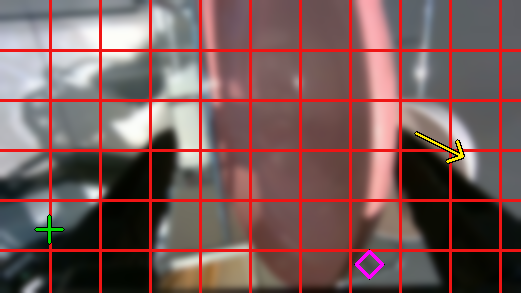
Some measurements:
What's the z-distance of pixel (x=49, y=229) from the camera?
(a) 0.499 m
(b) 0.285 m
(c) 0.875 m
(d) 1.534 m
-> (a)
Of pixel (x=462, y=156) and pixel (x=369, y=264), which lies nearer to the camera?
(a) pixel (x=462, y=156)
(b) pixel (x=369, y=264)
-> (a)
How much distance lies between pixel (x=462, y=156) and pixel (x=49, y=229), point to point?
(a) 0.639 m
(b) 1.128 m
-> (a)
